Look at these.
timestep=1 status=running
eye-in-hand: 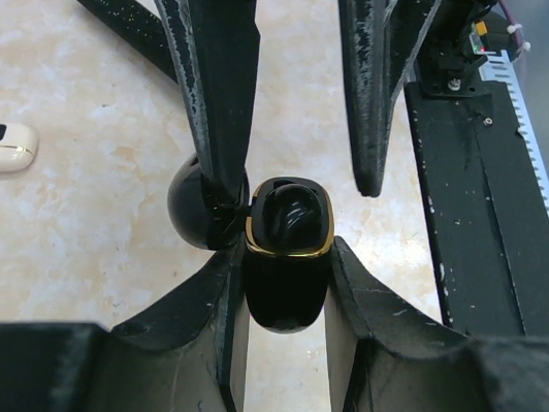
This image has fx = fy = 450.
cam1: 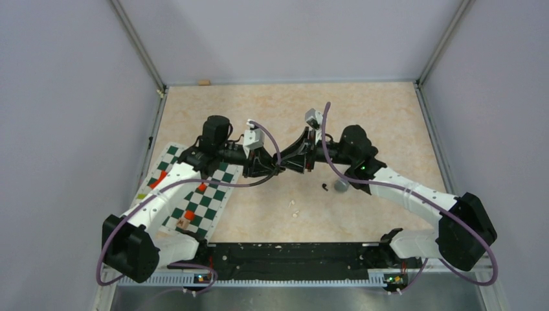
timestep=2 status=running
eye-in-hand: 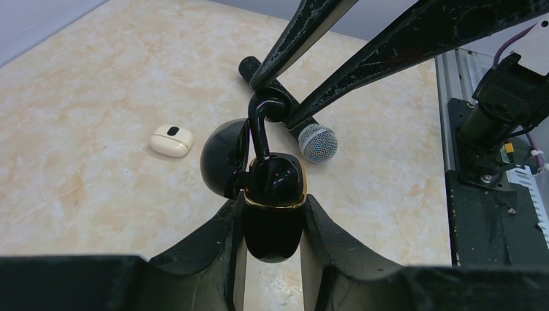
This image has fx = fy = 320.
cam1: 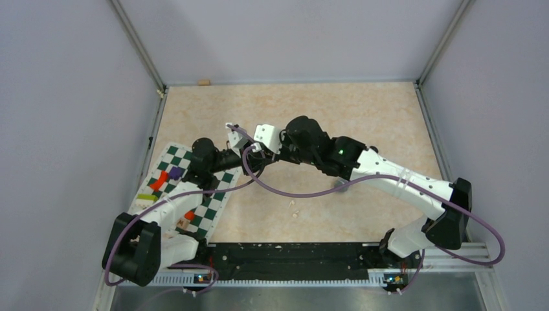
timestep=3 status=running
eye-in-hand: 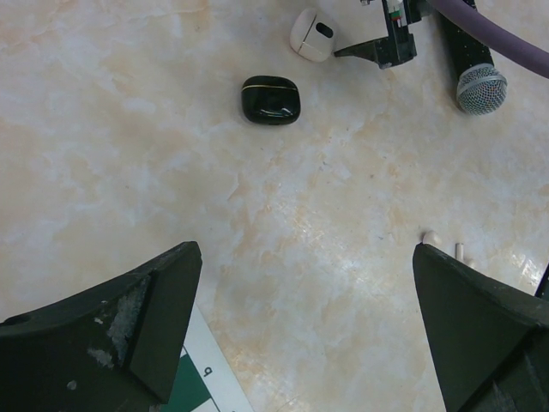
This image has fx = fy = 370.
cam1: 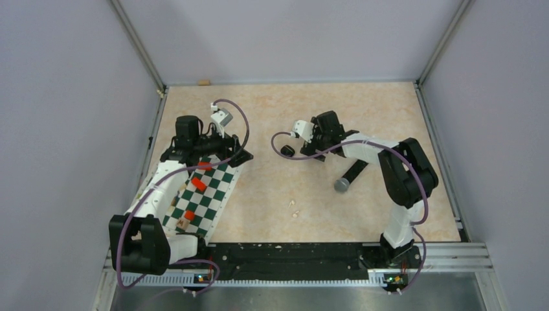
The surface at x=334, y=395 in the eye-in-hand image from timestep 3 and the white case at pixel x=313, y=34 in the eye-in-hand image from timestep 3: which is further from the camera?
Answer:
white case at pixel x=313, y=34 in the eye-in-hand image from timestep 3
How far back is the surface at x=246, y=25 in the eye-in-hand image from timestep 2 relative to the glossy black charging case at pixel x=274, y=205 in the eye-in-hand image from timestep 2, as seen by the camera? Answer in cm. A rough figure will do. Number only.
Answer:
57
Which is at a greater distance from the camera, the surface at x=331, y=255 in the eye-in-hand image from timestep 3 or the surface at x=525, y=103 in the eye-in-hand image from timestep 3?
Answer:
surface at x=525, y=103 in the eye-in-hand image from timestep 3
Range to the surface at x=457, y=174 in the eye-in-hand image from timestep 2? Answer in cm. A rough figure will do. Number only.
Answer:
46
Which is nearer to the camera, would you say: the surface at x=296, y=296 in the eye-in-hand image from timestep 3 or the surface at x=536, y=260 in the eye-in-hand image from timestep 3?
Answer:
surface at x=296, y=296 in the eye-in-hand image from timestep 3
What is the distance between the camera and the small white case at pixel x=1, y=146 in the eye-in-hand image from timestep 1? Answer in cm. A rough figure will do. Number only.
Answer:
38
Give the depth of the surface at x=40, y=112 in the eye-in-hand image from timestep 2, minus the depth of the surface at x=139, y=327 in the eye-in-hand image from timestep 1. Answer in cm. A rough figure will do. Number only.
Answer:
37
